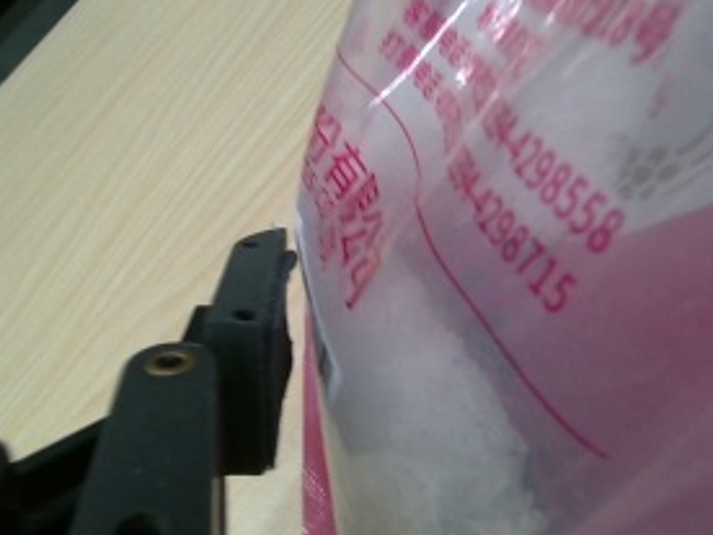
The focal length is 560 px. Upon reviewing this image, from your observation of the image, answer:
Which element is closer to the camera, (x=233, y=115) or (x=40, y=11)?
(x=233, y=115)

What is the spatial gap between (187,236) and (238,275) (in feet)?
0.48

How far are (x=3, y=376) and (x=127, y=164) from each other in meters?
0.12

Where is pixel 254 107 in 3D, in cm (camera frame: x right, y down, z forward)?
(-4.7, -7.4, 25.9)

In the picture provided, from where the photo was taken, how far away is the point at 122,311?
0.744ft

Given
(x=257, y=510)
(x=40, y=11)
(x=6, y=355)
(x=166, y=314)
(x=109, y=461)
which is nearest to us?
(x=109, y=461)

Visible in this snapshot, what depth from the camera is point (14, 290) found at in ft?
0.89

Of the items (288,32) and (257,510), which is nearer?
(257,510)

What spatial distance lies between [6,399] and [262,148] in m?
0.15

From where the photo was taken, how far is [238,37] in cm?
29.8

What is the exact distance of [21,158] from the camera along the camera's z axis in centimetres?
34.5

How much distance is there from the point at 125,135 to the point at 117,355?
140mm

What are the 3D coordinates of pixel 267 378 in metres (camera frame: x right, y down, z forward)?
(-0.013, 0.016, 0.081)

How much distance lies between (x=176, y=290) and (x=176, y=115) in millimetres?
112

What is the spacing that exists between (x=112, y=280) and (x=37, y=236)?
82 millimetres

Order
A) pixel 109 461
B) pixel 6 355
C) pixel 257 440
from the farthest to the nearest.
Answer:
pixel 6 355 > pixel 257 440 > pixel 109 461

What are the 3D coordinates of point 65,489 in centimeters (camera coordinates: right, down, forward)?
(-3.4, 2.6, 6.2)

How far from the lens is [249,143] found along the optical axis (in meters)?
0.25

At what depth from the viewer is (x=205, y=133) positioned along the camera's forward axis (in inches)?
10.48

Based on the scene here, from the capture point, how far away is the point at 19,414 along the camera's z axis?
223 millimetres

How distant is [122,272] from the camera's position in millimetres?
240

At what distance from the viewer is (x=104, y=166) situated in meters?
0.29
